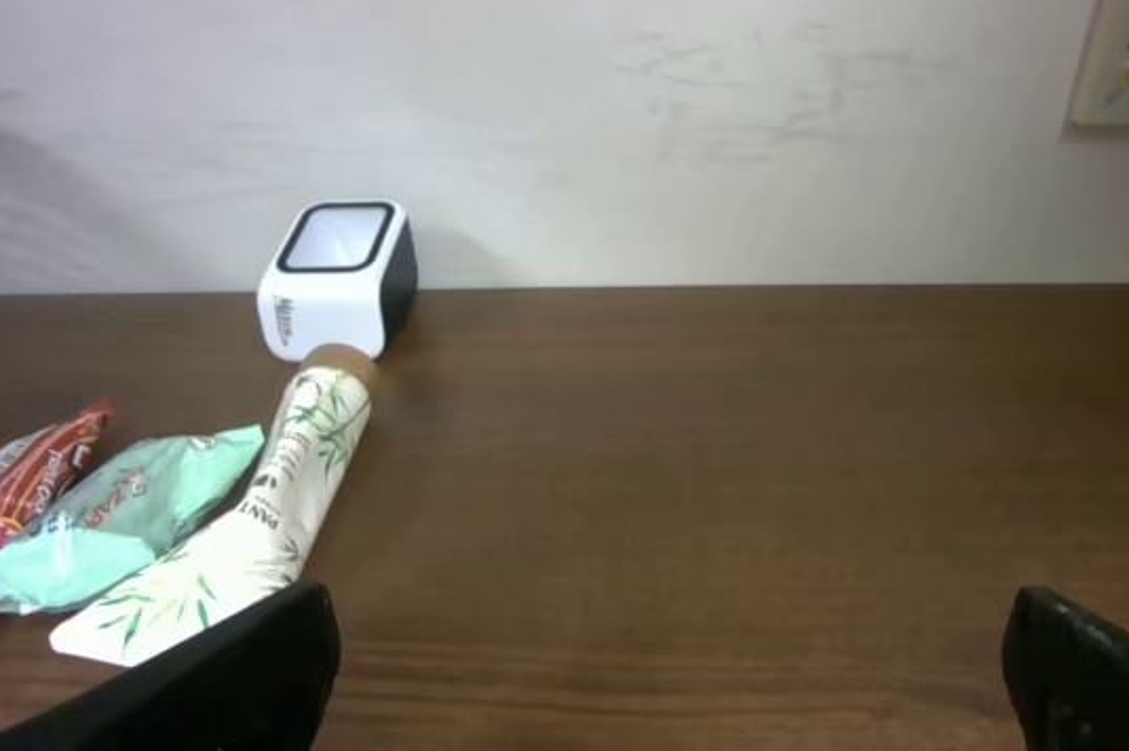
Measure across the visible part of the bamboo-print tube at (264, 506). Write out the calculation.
Actual size ≈ 18.2 cm
Endpoints: (120, 663), (370, 392)
Size in the image = √((370 − 120)² + (663 − 392)²) = 369 px
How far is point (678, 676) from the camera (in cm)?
27.9
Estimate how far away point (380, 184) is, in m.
0.590
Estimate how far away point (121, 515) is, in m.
0.305
